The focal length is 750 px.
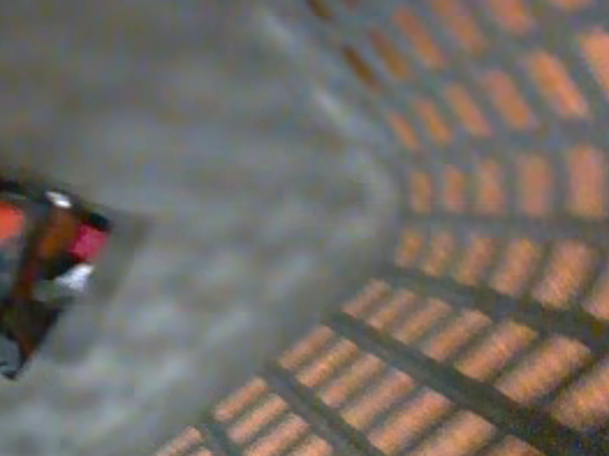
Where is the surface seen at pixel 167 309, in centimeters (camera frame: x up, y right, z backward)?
(-3.6, -6.2, -33.4)

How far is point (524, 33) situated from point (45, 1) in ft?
0.623

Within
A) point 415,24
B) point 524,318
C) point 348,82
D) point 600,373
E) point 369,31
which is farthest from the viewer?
point 348,82

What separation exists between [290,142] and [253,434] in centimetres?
13.2

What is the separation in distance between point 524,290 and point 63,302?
177 millimetres

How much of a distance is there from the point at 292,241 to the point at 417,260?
57 mm

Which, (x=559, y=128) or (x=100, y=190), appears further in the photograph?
(x=100, y=190)

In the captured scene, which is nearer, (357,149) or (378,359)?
(378,359)

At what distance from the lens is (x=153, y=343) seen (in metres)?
0.333

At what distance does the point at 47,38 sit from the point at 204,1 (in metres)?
0.070

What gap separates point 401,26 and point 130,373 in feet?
0.595

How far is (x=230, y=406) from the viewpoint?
319 mm

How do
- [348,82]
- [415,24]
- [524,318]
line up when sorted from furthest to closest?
[348,82] → [415,24] → [524,318]

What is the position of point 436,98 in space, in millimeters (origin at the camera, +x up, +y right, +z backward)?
(48, 47, -304)

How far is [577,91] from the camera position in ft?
0.805

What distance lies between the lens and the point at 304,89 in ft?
1.138

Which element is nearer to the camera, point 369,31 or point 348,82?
point 369,31

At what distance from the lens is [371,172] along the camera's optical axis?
14.00 inches

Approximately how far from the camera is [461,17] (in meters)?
0.263

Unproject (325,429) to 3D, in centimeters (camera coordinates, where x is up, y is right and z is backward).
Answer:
(-7.0, 0.7, -26.5)

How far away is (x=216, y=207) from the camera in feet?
1.113

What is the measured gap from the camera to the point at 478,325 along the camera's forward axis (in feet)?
0.872

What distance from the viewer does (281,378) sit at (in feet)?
1.033
